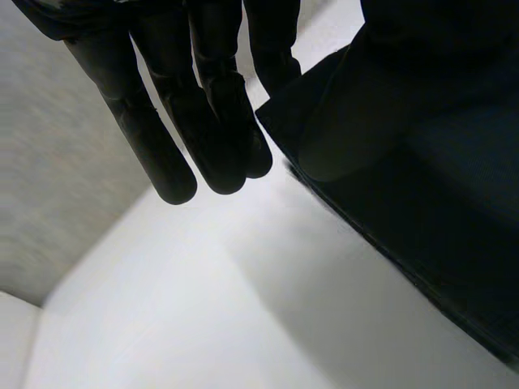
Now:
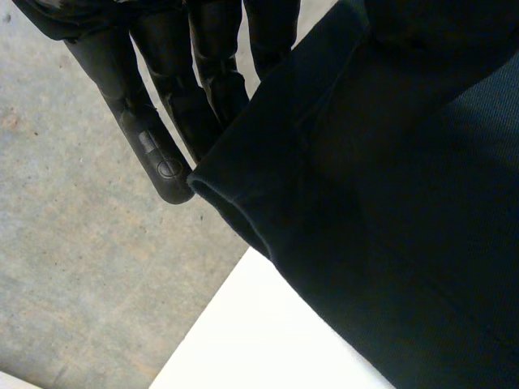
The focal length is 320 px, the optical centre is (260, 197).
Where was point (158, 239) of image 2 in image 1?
[81, 154]
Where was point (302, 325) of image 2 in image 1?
[193, 227]
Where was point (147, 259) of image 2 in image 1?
[68, 170]
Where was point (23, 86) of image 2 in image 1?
out of view
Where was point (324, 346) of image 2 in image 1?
[203, 238]
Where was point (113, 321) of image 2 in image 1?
[32, 221]
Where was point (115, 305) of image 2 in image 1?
[34, 207]
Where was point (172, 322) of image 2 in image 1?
[88, 228]
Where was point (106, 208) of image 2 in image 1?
[30, 117]
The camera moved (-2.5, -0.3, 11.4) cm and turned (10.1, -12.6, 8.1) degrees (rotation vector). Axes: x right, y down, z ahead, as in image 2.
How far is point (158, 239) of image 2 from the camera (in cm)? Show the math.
Same point in image 1: (81, 154)
Lens distortion: small
Corrected for the turn = (81, 154) rotated by (-10.1, 12.6, -8.1) degrees = (165, 231)
Shift in y = 231 − 239 = -8 px, too small to triangulate
Depth ≈ 53.0 cm
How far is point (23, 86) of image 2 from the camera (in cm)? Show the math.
Same point in image 1: out of view, so can't triangulate
Depth ≈ 45.5 cm
